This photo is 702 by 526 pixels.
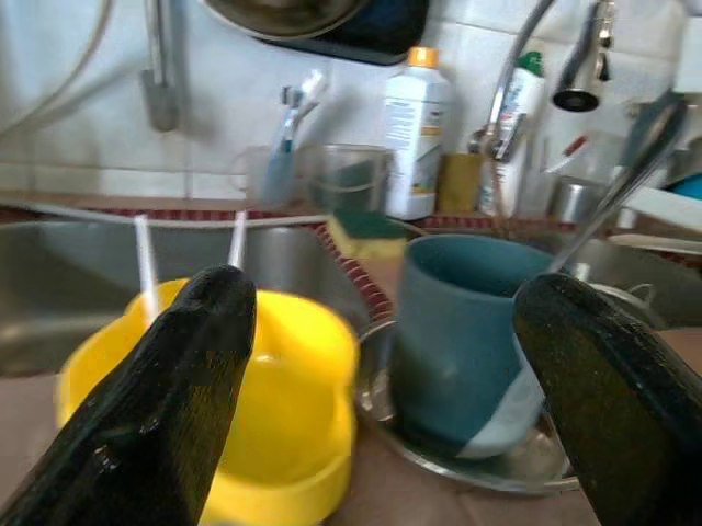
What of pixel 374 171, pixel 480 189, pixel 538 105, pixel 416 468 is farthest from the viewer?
pixel 480 189

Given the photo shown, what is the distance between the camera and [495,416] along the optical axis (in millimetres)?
204

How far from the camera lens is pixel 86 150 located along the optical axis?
1.860ft

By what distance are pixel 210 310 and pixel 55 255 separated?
549mm

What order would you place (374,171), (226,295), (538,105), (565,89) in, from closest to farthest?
(226,295)
(565,89)
(374,171)
(538,105)

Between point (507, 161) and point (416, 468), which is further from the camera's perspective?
point (507, 161)

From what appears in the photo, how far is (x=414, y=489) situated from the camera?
201 millimetres

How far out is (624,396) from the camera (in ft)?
0.22

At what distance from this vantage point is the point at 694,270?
1.974ft

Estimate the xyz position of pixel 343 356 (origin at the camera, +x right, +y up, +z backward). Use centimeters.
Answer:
(-0.4, -4.1, -19.0)

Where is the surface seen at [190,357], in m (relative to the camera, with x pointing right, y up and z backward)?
(-0.025, -0.015, -0.067)

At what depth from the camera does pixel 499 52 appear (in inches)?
26.77

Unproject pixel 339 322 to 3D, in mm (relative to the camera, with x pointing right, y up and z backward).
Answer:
(-6, -29, -207)

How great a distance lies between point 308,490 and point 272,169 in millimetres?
500

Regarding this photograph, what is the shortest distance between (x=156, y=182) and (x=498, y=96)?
20.41 inches

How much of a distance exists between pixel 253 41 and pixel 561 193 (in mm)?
537

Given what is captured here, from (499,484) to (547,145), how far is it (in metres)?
0.71

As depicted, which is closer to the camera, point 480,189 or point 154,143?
point 154,143

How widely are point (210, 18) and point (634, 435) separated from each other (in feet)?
2.07

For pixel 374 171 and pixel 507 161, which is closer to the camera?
pixel 374 171

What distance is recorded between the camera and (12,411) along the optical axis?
0.22m

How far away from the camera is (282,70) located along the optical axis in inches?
23.59

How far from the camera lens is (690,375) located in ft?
0.21
